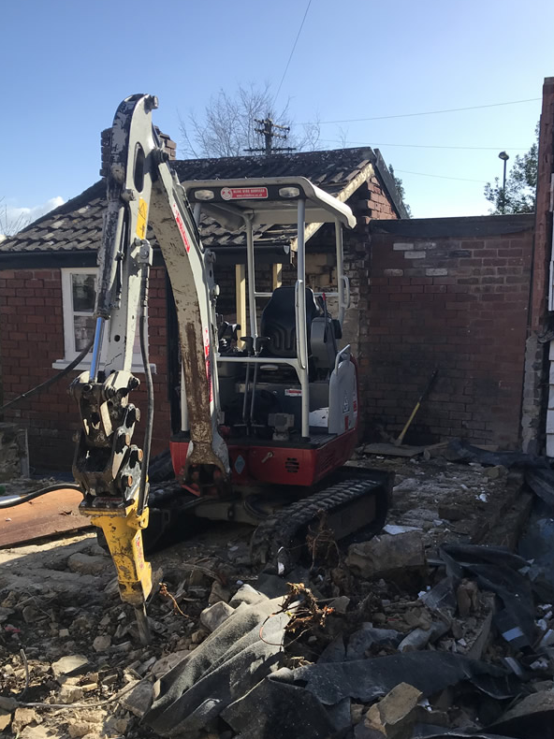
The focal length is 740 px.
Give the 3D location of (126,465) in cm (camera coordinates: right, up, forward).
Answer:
(-85, -54, 416)

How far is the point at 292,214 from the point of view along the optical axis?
739 centimetres

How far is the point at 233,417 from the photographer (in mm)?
6896

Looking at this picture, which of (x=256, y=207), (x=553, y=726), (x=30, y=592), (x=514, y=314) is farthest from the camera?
(x=514, y=314)

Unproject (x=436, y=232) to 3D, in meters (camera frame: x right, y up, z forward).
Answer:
(2.32, 1.99, 10.85)

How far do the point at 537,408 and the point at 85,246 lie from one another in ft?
22.1

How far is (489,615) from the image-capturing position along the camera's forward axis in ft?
16.3

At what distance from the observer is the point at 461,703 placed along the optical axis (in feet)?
12.8

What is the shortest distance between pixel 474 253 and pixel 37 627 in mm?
7958

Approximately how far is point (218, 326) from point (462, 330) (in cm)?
503

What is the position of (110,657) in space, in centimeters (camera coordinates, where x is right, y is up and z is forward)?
(-104, -180, 454)

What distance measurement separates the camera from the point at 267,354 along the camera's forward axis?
23.4 feet

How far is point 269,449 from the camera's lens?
6.35m

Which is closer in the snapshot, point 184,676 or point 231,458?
point 184,676

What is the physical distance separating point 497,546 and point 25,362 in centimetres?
803

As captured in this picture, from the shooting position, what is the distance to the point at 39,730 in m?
3.79

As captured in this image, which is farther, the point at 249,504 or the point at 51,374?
the point at 51,374

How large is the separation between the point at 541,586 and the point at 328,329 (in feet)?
9.59

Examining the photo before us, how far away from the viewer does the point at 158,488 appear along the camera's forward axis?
21.6 feet

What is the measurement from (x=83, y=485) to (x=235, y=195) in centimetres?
310

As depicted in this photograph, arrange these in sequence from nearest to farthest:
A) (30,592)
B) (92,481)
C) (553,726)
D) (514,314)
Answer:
(553,726) → (92,481) → (30,592) → (514,314)

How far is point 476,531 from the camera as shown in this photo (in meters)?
6.68
